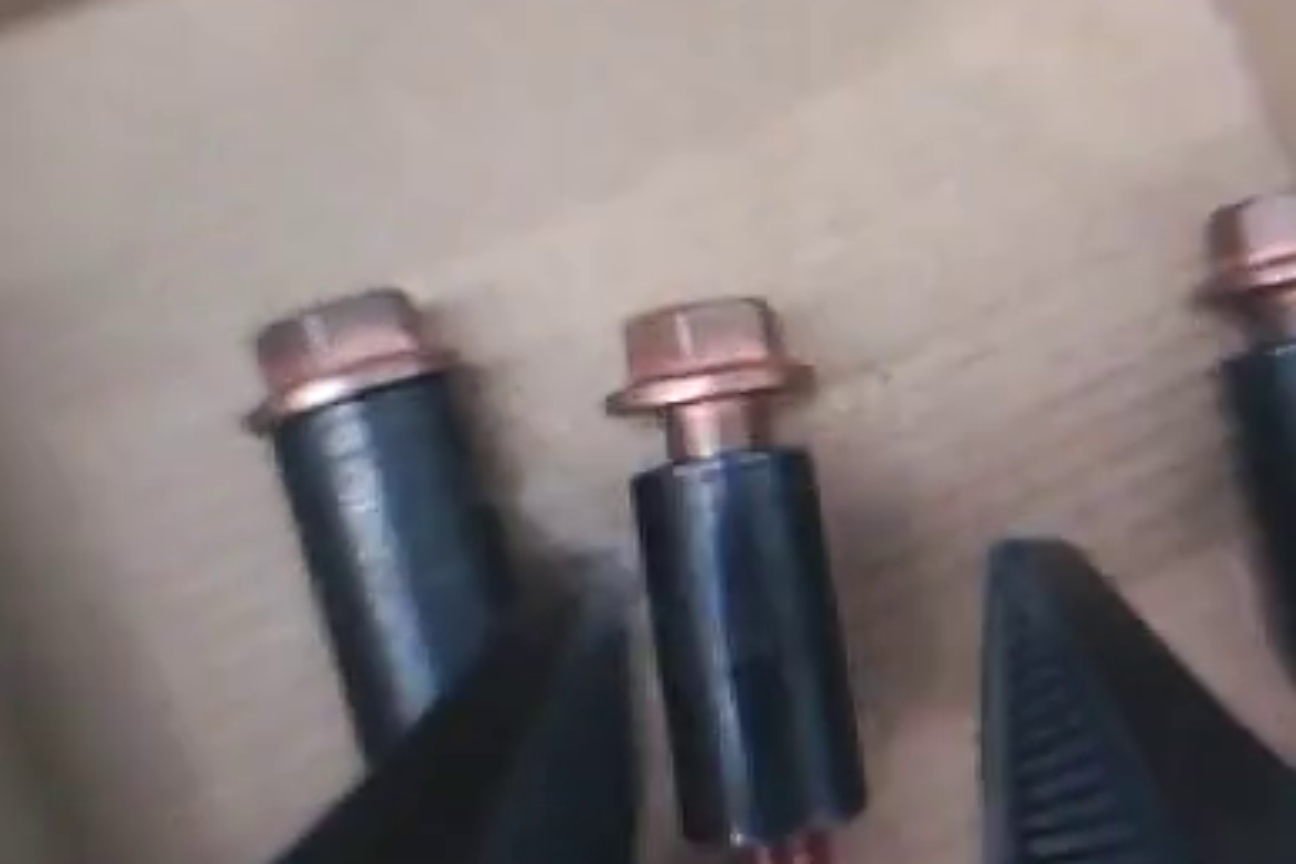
Input: How much length does the copper-coloured bolt located at column 349, row 346 have (centimeters)? Answer in a sentence.
Output: Physically, the copper-coloured bolt located at column 349, row 346 is about 1.5 cm in length.
